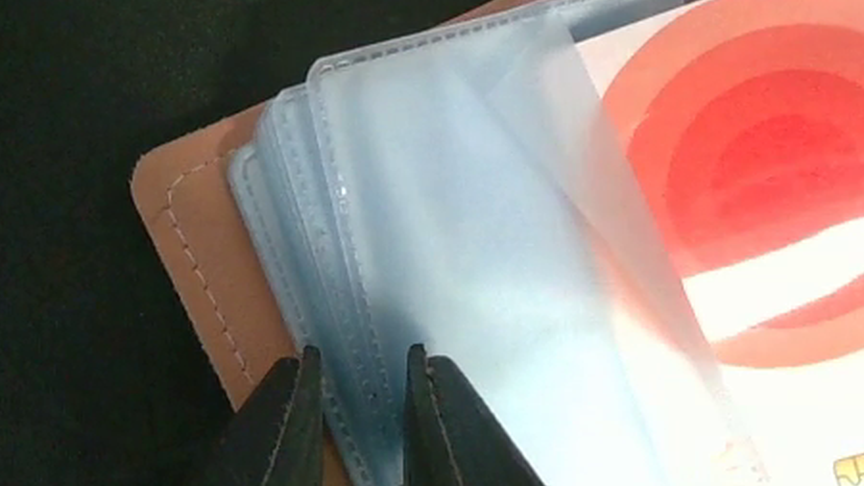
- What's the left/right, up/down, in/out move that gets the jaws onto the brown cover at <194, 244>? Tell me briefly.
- 2.1cm left, 1.9cm up and 0.6cm forward.
